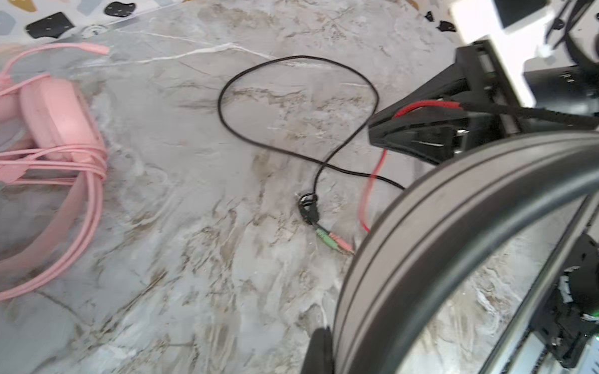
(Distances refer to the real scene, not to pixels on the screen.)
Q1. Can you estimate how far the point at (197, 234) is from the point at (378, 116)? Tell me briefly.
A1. Somewhere around 290 millimeters.

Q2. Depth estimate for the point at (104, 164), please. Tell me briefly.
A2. I'd say 436 millimeters.

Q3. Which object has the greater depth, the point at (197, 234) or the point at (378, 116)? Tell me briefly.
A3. The point at (197, 234) is further.

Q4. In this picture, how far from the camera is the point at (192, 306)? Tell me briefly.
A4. Depth: 416 millimeters.

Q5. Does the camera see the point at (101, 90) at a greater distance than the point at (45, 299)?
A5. yes

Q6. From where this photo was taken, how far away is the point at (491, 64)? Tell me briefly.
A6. Roughly 213 millimeters.

